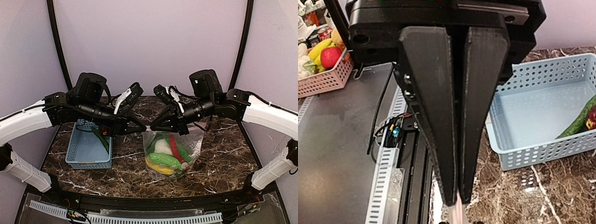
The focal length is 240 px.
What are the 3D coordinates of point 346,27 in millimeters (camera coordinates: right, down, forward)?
(-316, -261, 668)

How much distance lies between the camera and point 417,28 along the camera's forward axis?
92mm

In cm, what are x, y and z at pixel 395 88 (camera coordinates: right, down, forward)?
(-14.8, -6.7, 66.2)

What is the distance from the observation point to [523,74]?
507 mm

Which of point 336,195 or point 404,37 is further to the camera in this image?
point 336,195

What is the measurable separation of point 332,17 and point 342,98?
0.251 metres

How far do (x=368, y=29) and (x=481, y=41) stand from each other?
0.159ft

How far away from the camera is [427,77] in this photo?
0.094 meters

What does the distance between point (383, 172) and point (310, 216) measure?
0.675 feet

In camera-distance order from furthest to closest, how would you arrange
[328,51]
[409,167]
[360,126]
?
[328,51]
[360,126]
[409,167]

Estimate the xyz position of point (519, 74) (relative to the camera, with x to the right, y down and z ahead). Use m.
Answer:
(0.161, -0.084, 0.506)

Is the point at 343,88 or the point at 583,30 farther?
the point at 343,88

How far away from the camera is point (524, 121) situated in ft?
1.600

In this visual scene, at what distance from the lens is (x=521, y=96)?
53.4 centimetres

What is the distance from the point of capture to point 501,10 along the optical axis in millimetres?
109

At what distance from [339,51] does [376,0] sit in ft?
2.304

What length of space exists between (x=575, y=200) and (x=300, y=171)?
0.632 m

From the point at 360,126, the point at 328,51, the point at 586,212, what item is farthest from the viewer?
the point at 328,51

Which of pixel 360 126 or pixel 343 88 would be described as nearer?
pixel 360 126

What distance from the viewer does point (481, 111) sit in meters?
0.098

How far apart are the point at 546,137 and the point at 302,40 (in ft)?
3.983

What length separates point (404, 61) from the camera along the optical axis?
3.91 inches

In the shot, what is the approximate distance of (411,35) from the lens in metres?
0.092
